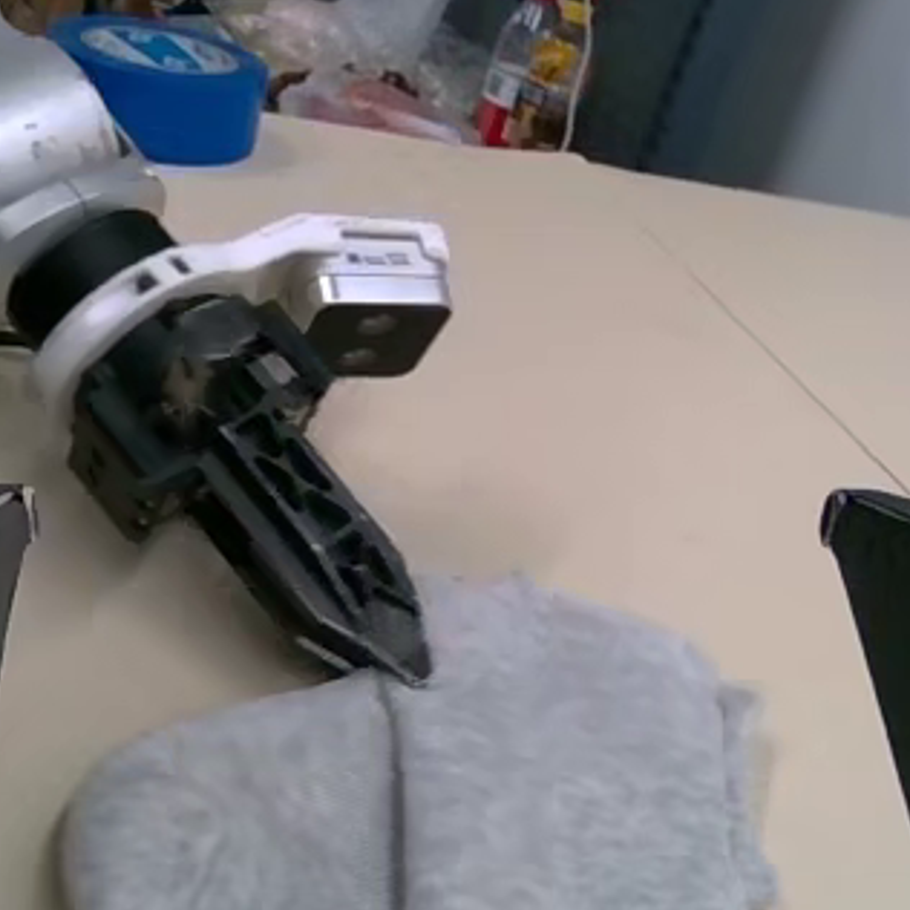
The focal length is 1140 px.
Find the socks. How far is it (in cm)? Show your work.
Position in the image: (514, 879)
Opposite edges: (61, 856), (764, 856)
Apparent size = 764 - 61 = 703 px
Actual size: about 14.8 cm
Distance = focal length * actual size / apparent size = 1140 * 14.8 / 703 = 24.0 cm
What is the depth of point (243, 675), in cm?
27.6
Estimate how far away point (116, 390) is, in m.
0.272
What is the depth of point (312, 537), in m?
0.265
